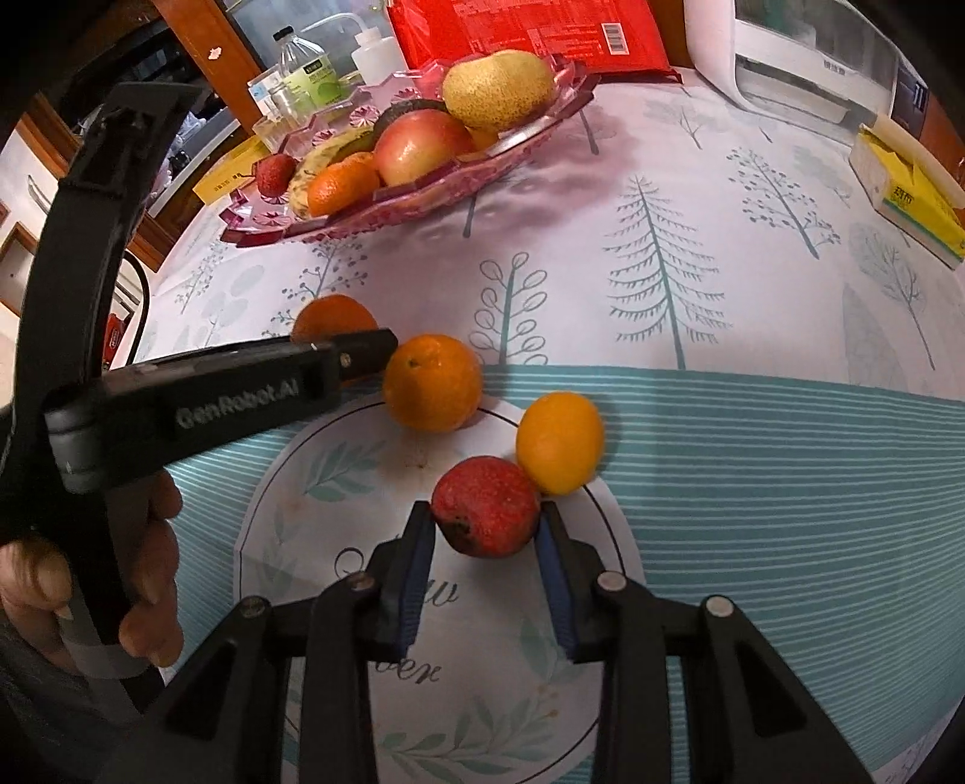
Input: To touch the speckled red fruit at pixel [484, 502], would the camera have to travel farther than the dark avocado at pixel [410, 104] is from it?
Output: No.
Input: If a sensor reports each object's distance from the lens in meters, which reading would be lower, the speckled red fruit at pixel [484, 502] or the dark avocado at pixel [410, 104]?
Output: The speckled red fruit.
